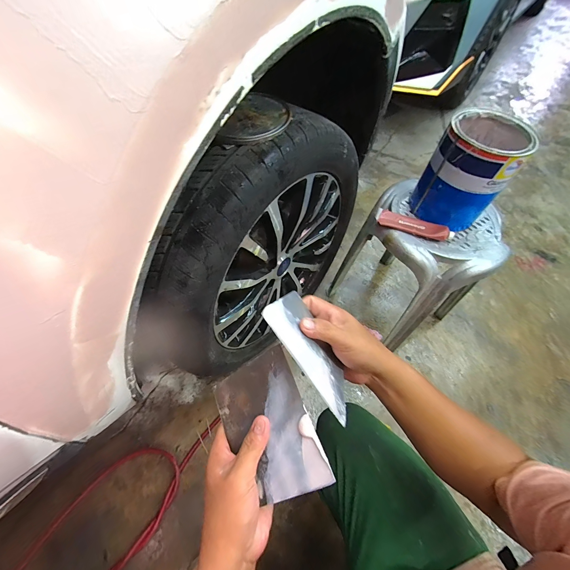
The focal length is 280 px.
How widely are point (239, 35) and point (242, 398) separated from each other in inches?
13.76

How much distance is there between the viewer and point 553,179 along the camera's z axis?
1.570 m

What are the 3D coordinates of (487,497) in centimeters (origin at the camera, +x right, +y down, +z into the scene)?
(25.7, 26.9, 35.2)

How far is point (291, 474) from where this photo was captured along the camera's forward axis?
0.276 metres

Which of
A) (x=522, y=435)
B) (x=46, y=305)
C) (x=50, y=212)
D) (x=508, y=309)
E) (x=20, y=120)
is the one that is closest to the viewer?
(x=20, y=120)

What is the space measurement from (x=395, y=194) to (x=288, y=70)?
408 mm

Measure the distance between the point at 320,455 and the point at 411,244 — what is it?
0.519 metres

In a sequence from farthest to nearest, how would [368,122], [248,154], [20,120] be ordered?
[368,122] → [248,154] → [20,120]

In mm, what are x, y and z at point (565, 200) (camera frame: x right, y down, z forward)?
(1478, -443, 1465)

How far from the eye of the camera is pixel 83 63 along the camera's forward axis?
17.2 centimetres

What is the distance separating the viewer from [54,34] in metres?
0.160

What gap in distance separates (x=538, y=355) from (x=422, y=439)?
0.983m

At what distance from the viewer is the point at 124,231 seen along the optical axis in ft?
0.794

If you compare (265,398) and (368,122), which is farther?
(368,122)

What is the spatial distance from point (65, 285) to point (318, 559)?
88.5cm

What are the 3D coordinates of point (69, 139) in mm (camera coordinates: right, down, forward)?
(-142, -96, 184)

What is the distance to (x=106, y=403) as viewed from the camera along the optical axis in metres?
0.366

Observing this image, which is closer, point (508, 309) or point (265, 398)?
point (265, 398)

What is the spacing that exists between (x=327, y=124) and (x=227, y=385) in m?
0.475

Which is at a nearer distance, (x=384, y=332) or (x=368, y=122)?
(x=368, y=122)

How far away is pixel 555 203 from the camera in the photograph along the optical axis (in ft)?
4.772

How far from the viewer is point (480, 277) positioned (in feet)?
2.112

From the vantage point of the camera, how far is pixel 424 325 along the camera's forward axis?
40.77 inches
